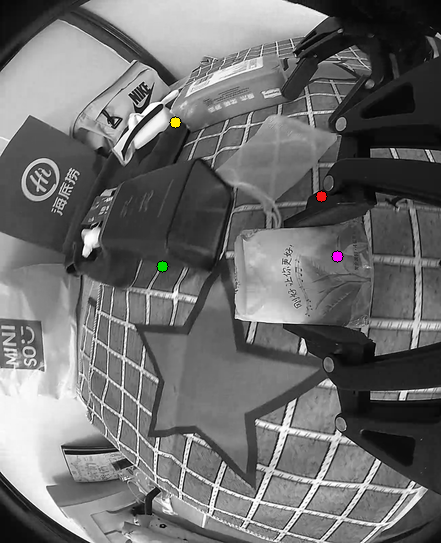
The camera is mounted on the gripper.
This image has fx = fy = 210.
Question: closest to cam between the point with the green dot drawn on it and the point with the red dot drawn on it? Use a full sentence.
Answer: Checking the point with the green dot drawn on it against the point with the red dot drawn on it, the one with less depth is the point with the red dot drawn on it.

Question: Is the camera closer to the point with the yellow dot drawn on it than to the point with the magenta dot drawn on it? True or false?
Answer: false

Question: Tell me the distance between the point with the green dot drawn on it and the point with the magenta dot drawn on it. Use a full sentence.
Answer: A straight line from the point with the green dot drawn on it to the point with the magenta dot drawn on it would be 0.169 metres long.

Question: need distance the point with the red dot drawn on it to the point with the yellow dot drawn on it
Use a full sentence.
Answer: A straight line from the point with the red dot drawn on it to the point with the yellow dot drawn on it would be 0.269 metres long.

